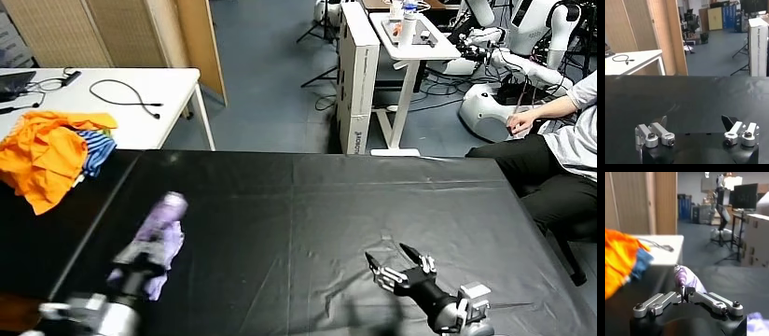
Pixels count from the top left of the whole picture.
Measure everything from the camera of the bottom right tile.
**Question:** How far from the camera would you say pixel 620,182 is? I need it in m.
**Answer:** Estimated at 1.669 m.

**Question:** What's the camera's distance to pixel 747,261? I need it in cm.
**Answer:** I'd estimate 200.0 cm.

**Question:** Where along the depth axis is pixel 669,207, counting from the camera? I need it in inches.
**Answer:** Around 79.5 in.

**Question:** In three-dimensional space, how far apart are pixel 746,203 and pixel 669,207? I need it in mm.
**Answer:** My estimate is 1104 mm.

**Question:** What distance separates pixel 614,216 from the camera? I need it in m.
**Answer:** I'd say 1.806 m.

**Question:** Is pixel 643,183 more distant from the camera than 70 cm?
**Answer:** yes

